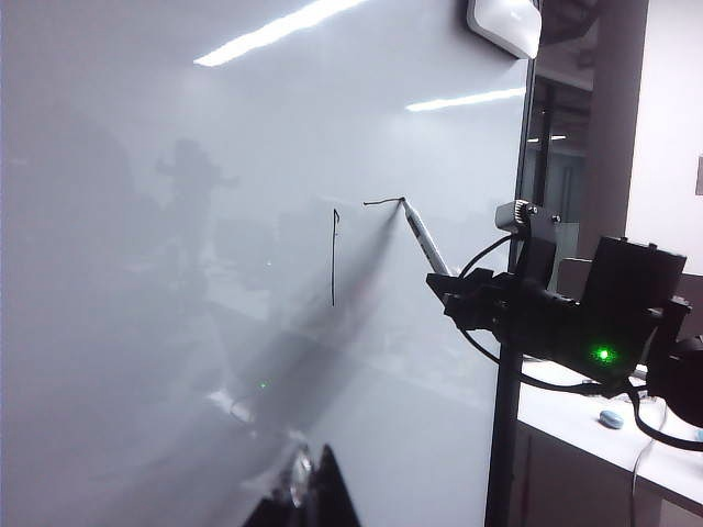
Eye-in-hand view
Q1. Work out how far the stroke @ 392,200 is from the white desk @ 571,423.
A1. The distance separating the stroke @ 392,200 and the white desk @ 571,423 is roughly 95.8 centimeters.

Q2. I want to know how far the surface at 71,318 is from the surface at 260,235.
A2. Between the surface at 71,318 and the surface at 260,235, the distance is 16.4 centimeters.

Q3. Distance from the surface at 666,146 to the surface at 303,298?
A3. A string stretched from the surface at 303,298 to the surface at 666,146 would measure 306.3 centimeters.

